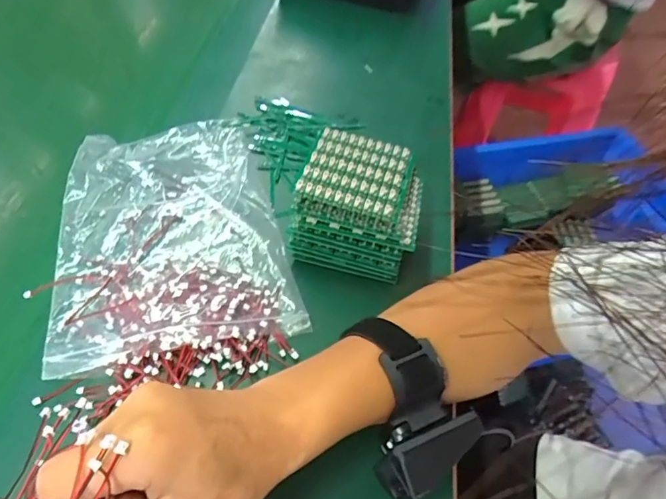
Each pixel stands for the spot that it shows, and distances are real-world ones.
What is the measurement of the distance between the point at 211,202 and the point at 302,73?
0.247 meters

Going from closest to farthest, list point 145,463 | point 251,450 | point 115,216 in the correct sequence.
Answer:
point 145,463 < point 251,450 < point 115,216

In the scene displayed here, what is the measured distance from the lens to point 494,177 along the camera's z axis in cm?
91.7

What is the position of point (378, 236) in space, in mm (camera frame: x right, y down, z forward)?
(34, -10, 360)

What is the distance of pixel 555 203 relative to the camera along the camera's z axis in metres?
0.945

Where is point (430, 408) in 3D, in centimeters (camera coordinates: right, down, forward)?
(5.9, 9.6, 28.6)

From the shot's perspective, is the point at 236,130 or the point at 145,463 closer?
the point at 145,463

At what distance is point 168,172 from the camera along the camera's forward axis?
1.446 ft

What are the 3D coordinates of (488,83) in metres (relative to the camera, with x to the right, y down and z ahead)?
(0.417, -0.446, 1.299)

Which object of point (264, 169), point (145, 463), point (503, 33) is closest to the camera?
point (145, 463)

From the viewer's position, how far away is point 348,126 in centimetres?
52.1

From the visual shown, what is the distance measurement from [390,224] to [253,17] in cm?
43.2

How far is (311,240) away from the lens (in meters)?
0.373

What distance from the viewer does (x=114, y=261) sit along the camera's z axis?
1.234 ft

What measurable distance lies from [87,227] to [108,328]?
3.94 inches

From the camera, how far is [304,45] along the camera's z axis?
0.618m

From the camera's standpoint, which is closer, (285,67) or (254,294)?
(254,294)

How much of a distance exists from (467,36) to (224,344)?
1017mm

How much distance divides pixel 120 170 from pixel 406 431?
33.0cm

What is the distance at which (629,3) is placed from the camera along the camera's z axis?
1221mm

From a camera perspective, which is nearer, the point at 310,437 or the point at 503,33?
the point at 310,437

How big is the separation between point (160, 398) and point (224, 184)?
258 millimetres

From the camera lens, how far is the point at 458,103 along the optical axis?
135.6 centimetres
